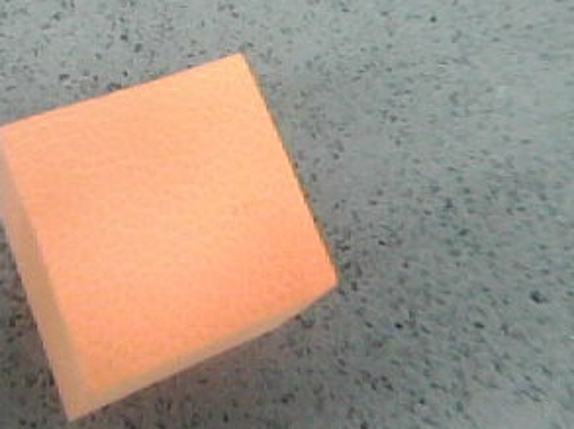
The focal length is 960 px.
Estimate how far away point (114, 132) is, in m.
0.21
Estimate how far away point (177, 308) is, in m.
0.20
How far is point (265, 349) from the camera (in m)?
0.26
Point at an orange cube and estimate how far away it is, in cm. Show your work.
Location: (165, 239)
Opposite edges: (117, 93), (205, 357)
Span in pixels = √((205 - 117)² + (357 - 93)²) = 278 px
True span ≈ 5.9 cm
Depth = focal length · true span / span in pixels = 960 · 5.9 / 278 = 20.4 cm
